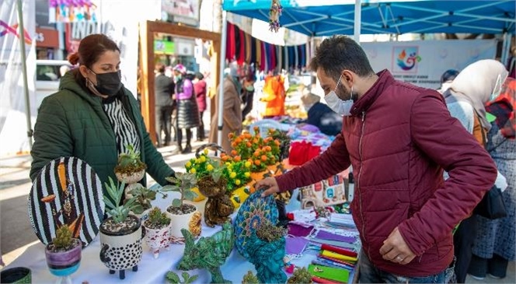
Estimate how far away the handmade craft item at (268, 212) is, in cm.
154.2
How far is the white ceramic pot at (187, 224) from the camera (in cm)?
139.9
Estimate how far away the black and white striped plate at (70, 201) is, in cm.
123.2
